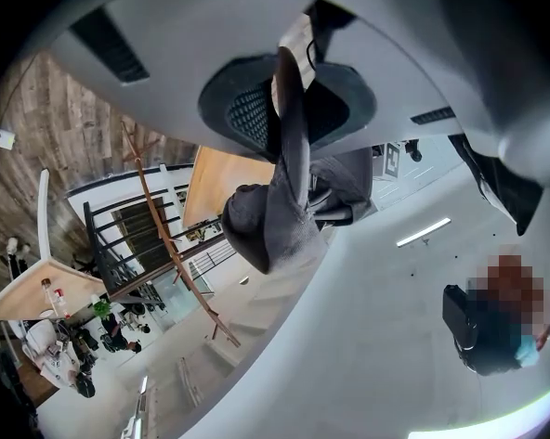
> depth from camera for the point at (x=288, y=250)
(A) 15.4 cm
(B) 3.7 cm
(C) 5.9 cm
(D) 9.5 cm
(D)
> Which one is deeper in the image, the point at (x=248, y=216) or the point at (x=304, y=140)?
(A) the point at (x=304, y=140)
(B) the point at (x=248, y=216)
(B)
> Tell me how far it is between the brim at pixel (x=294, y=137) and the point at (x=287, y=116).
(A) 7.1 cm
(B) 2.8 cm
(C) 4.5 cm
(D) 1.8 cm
(D)
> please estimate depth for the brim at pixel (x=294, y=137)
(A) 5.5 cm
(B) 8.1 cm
(B)
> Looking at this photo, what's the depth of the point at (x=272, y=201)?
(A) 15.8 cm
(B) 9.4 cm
(B)
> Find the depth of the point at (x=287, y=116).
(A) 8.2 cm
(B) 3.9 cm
(A)
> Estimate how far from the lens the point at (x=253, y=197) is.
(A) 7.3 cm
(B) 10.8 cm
(B)
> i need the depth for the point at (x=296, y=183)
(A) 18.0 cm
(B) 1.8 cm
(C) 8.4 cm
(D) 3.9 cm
(C)
